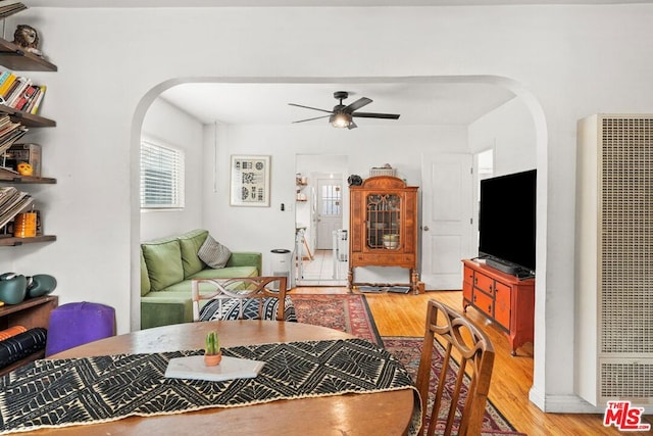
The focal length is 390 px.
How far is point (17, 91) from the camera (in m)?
2.189
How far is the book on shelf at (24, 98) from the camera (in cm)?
223.8
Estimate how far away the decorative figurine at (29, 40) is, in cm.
225.4
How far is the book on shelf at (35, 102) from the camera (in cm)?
232.6
